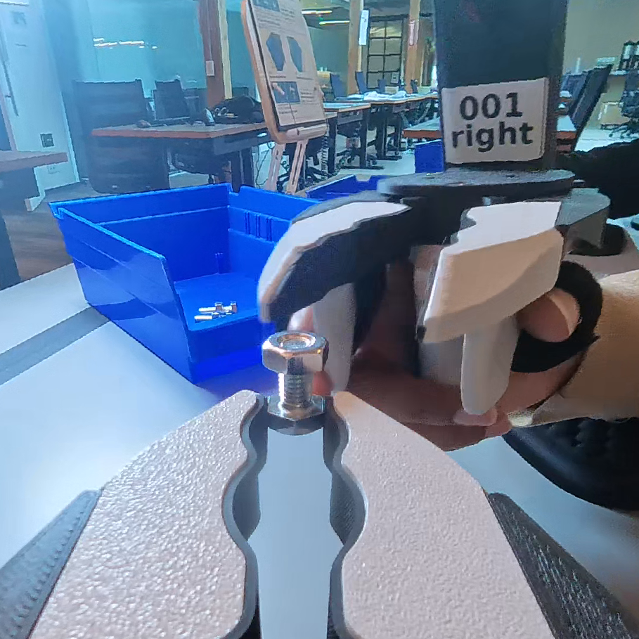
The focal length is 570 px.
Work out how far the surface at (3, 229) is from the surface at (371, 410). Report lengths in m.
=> They're about 2.597 m apart.
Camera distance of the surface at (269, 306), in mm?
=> 146 mm.
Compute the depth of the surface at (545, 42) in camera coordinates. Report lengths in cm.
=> 22.8 cm.
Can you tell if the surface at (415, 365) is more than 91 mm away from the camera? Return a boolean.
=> true
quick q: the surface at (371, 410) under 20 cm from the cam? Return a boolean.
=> true
